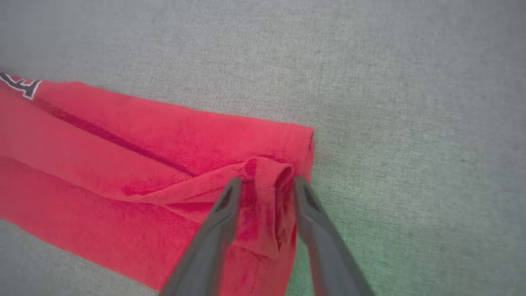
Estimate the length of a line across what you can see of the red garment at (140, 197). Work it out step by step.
True size ≈ 12.5 cm
Edge pixels: (126, 275), (159, 102)
Apparent size = √((159 − 126)² + (275 − 102)²) = 176 px
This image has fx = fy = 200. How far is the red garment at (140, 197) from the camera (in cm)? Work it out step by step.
Depth = focal length × true size ÷ apparent size = 200 × 12.5 ÷ 176 = 14.2 cm
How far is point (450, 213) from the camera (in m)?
0.110
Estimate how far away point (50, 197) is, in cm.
15.4
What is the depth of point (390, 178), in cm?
12.1
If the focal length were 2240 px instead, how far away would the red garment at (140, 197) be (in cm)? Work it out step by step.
Depth = focal length × true size ÷ apparent size = 2240 × 12.5 ÷ 176 = 159.1 cm
